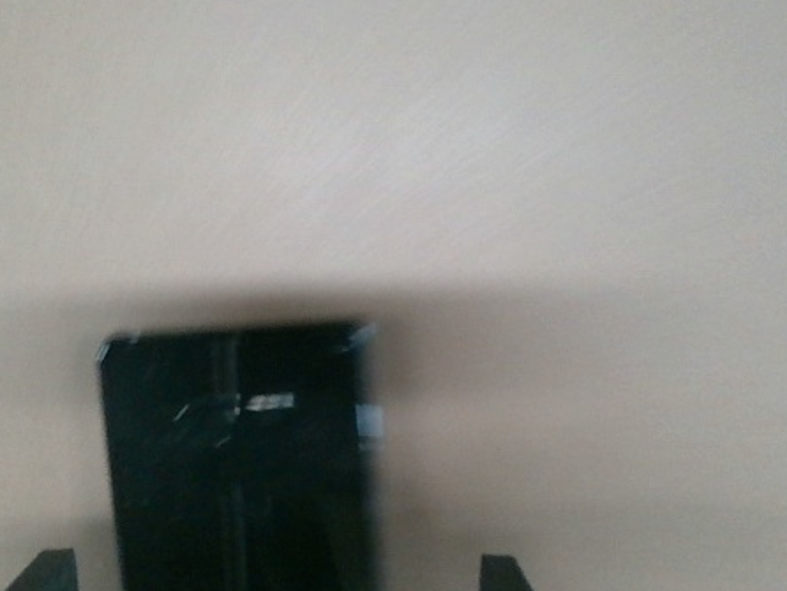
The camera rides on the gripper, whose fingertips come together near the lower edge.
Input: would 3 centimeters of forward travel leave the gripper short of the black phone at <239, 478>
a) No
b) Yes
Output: a
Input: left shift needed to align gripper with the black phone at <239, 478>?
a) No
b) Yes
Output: b
